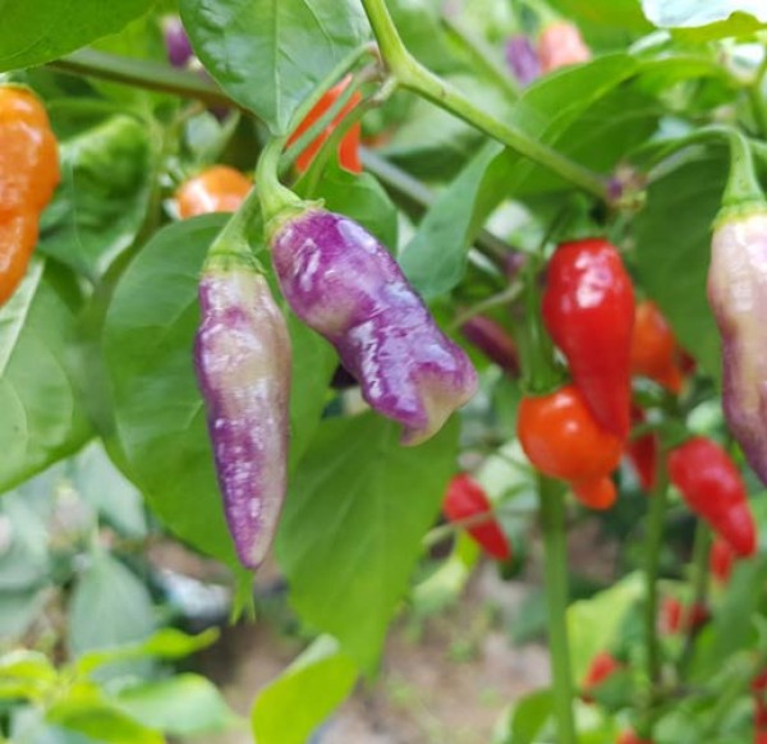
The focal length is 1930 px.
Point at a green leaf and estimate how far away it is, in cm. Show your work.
Position in the image: (173, 384)
Endpoints: (165, 228), (209, 552)
Span in the image = √((209 - 165)² + (552 - 228)²) = 327 px
Physical span ≈ 7.1 cm
Distance = focal length · physical span / span in the image = 1930 · 7.1 / 327 = 41.9 cm
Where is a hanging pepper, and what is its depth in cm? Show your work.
Position in the image: (246, 396)
Endpoints: (235, 251), (258, 563)
Span in the image = √((258 - 235)² + (563 - 251)²) = 313 px
Physical span ≈ 5.7 cm
Distance = focal length · physical span / span in the image = 1930 · 5.7 / 313 = 35.1 cm
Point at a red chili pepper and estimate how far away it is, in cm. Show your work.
Position in the image: (593, 326)
Endpoints: (578, 242), (614, 434)
Span in the image = √((614 - 578)² + (434 - 242)²) = 195 px
Physical span ≈ 4.7 cm
Distance = focal length · physical span / span in the image = 1930 · 4.7 / 195 = 46.5 cm
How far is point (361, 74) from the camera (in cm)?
39.5
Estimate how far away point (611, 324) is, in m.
0.46
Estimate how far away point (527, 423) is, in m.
0.49
